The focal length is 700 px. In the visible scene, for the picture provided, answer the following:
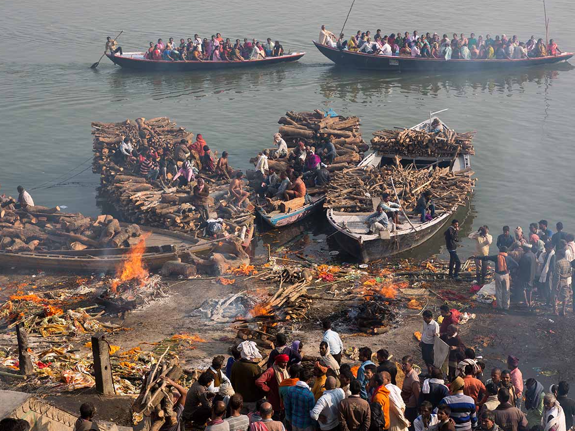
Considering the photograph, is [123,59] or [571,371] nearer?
[571,371]

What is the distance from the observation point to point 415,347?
15.1 meters

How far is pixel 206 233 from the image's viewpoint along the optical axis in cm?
2077

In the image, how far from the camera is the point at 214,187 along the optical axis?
2456 centimetres

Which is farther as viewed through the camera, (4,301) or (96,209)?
(96,209)

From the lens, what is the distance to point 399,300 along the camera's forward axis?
1802 cm

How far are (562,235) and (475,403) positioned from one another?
355 inches

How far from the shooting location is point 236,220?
21757 mm

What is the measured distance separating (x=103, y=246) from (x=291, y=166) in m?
8.44

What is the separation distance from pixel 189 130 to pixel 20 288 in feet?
58.7

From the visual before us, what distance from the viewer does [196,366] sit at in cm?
1325

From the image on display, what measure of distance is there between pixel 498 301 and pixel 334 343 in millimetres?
7276

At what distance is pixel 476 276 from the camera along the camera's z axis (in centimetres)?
1975

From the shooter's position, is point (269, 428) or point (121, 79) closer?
point (269, 428)

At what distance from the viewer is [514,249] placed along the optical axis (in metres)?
18.0

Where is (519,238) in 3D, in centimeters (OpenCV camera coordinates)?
(600, 58, 1852)

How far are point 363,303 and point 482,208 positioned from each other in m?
12.4

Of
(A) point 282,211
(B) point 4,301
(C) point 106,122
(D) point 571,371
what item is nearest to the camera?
(D) point 571,371

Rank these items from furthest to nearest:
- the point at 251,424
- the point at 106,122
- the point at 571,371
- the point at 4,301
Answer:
the point at 106,122
the point at 4,301
the point at 571,371
the point at 251,424

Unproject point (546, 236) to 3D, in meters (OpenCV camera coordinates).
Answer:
(6.79, 0.54, 18.77)

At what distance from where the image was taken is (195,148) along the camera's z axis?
2580 centimetres

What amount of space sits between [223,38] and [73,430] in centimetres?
4568

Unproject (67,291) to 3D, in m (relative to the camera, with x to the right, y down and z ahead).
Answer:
(-5.71, 1.98, 18.03)
